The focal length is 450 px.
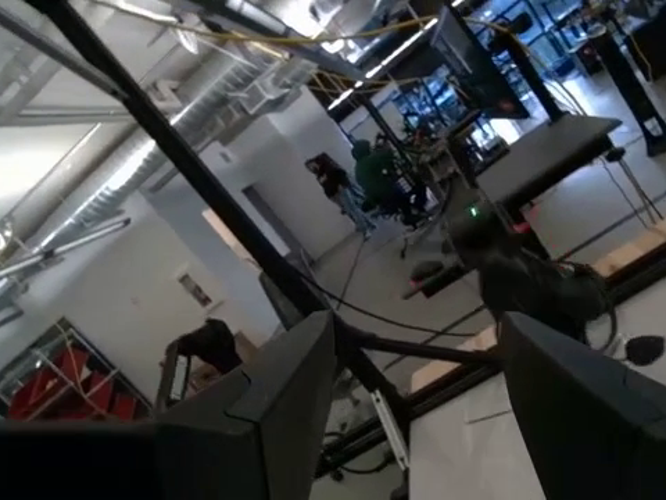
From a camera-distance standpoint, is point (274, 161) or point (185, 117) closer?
point (185, 117)

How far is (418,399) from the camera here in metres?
0.937

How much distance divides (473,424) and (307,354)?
2.578 feet

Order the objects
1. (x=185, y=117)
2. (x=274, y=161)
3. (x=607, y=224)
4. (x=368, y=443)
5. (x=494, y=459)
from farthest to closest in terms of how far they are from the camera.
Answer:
1. (x=274, y=161)
2. (x=185, y=117)
3. (x=607, y=224)
4. (x=368, y=443)
5. (x=494, y=459)

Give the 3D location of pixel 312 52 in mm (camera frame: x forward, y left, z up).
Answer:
(4499, 188, 1952)

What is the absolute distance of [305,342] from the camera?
0.086m

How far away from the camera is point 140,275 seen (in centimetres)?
552.2

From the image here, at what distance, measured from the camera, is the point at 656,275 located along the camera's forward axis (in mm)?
731

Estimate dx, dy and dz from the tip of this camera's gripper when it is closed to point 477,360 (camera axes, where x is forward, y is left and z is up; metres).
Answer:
(0.740, -0.259, -0.194)

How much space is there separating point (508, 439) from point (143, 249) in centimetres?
548.1

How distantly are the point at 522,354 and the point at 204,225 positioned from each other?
5.891 m

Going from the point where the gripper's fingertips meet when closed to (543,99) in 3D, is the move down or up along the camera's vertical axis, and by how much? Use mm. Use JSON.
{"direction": "up", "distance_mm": 555}

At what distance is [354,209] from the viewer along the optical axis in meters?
5.360

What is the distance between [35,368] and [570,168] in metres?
5.562

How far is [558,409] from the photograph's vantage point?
0.250 ft

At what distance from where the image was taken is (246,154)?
5.703 m

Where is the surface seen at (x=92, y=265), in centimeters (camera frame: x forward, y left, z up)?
(542.4, 272.4, -18.3)

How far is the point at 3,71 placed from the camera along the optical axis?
115.60 inches

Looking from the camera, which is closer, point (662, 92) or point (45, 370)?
point (662, 92)

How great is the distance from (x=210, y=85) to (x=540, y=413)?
5.144 meters

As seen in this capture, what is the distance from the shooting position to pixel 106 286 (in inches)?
213.68

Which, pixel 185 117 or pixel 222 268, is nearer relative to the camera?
pixel 185 117

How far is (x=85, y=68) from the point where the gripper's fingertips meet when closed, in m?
0.788

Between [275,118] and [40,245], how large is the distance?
2843mm

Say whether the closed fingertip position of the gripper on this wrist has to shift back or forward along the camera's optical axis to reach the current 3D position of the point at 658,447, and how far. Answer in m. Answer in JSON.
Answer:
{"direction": "back", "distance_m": 0.055}

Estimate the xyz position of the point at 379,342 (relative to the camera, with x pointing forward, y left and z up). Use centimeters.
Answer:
(87.1, -9.2, -17.9)

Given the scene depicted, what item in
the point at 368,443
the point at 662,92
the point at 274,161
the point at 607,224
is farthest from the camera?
the point at 274,161
